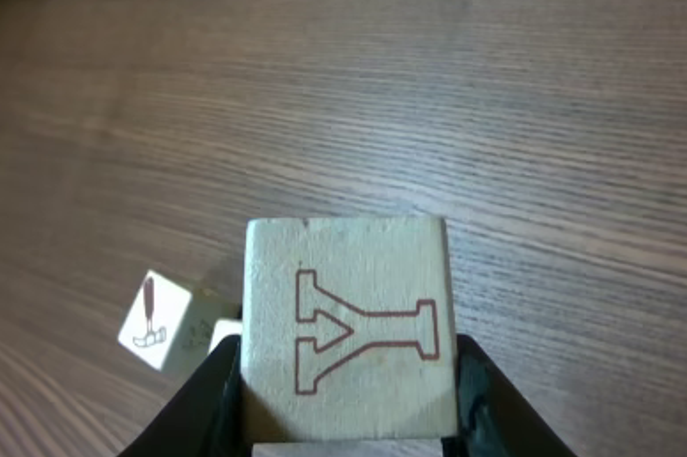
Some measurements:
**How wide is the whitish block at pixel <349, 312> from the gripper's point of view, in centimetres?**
3.0

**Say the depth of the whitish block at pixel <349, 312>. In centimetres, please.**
8.3

